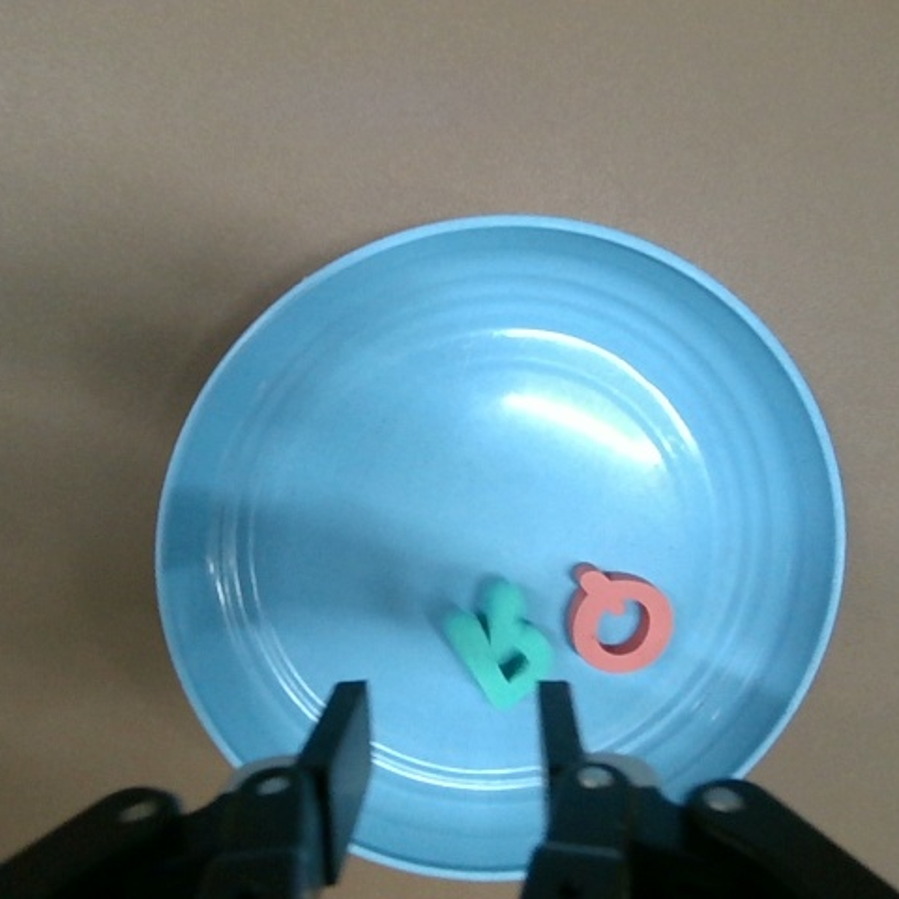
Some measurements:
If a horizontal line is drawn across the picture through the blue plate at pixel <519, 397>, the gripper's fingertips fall below it.
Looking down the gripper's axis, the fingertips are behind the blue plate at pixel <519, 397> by 6 centimetres.
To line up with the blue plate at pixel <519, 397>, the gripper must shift right.
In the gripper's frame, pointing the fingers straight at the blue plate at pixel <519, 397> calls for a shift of 2 centimetres to the right and 7 centimetres up.
